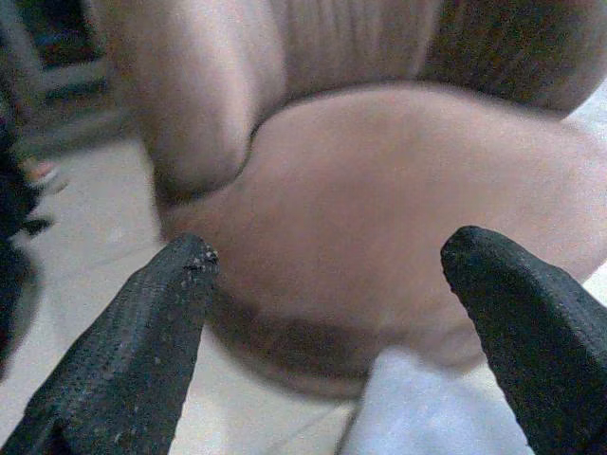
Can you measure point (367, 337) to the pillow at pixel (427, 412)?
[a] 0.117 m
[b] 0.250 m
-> a
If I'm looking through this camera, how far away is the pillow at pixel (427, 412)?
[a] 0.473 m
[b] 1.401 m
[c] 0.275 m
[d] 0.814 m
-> a
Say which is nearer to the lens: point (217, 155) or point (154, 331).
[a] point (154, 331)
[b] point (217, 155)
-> a
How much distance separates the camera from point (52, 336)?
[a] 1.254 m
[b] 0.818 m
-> b
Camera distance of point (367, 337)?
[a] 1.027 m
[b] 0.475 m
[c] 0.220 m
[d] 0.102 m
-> b
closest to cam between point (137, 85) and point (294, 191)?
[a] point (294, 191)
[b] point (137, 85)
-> b
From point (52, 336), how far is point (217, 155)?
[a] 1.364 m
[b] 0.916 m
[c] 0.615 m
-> c
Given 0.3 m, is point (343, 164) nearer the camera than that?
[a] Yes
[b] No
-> b
